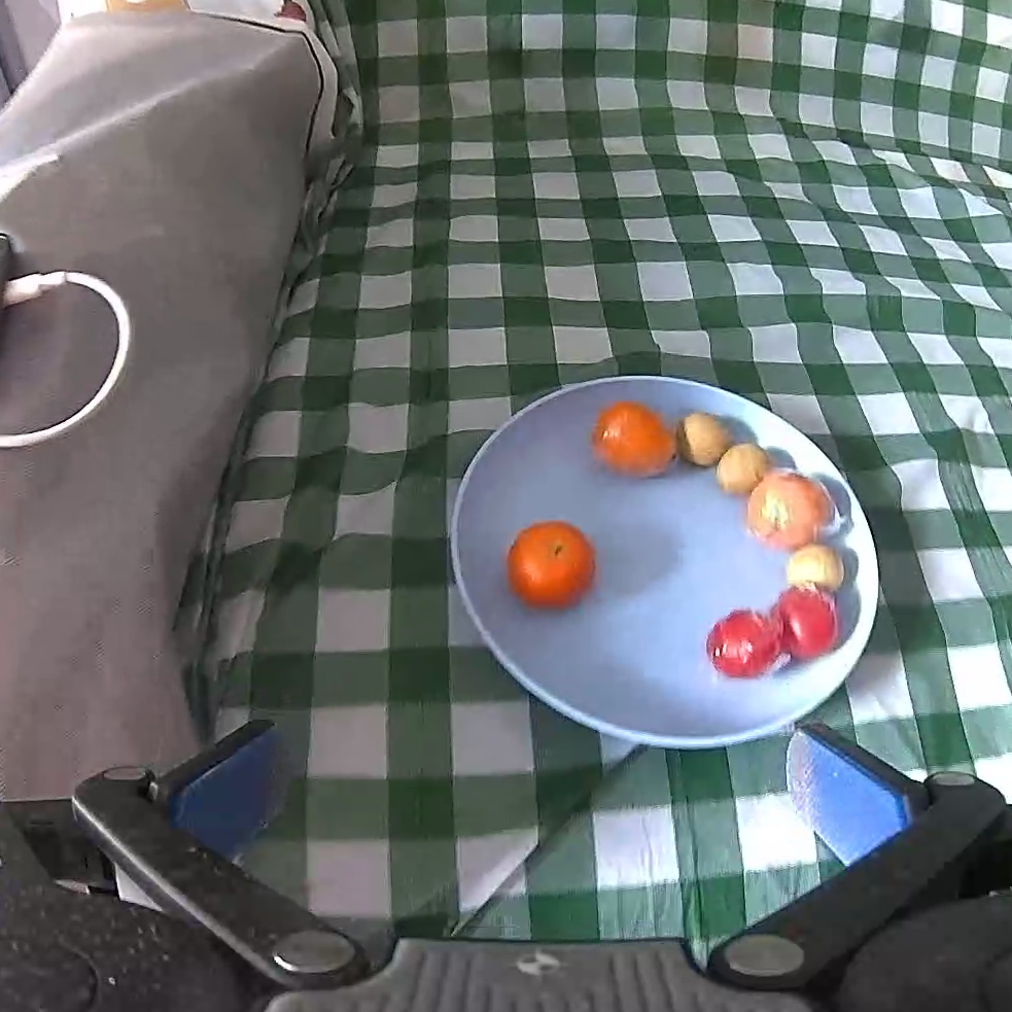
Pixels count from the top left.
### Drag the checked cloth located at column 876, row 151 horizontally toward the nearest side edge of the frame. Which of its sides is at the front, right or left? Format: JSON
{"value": "right"}

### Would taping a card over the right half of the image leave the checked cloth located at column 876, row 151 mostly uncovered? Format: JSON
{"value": "no"}

